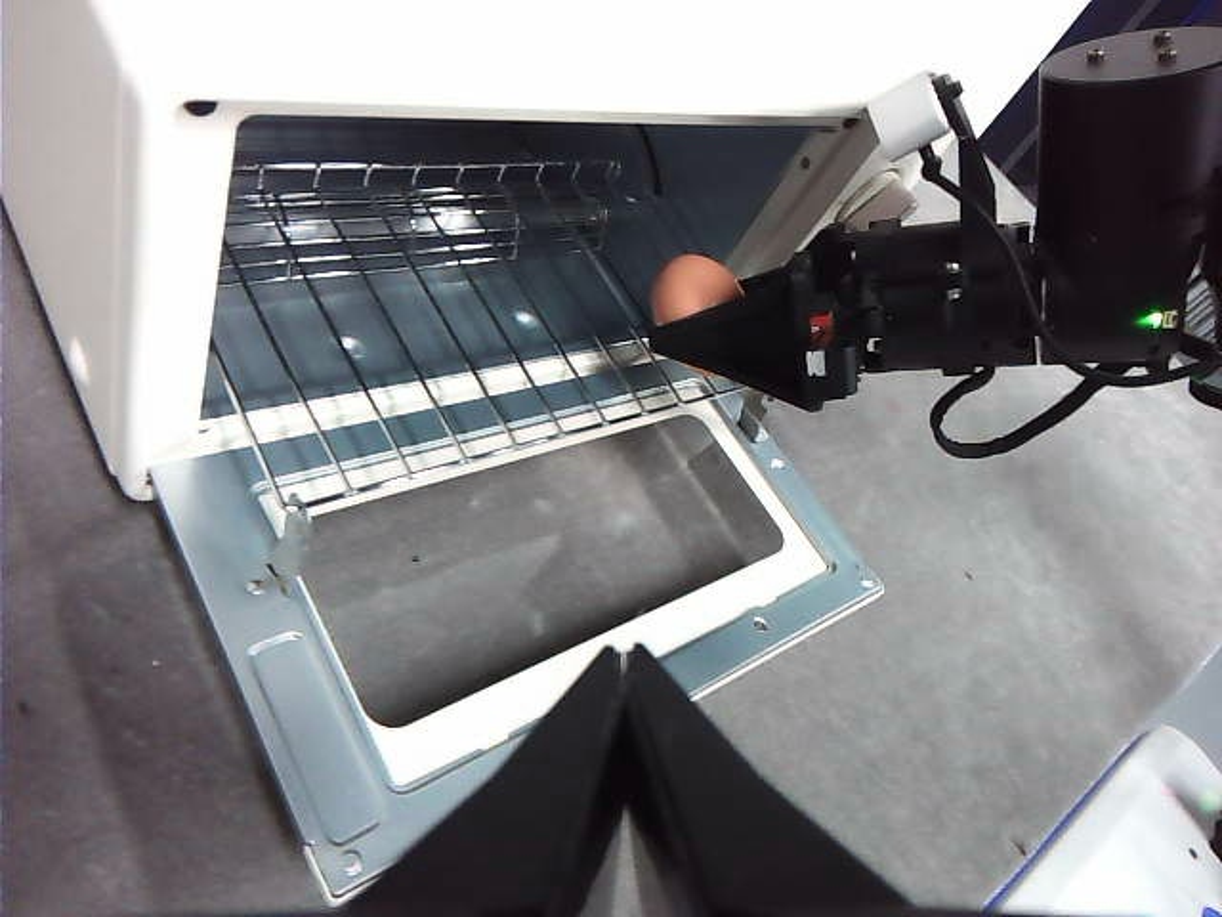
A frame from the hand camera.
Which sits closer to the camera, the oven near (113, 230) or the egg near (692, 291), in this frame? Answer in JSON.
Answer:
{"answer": "oven"}
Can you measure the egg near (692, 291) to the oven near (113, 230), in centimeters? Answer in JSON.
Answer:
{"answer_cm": 23.7}
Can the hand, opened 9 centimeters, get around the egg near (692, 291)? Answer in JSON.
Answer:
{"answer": true}
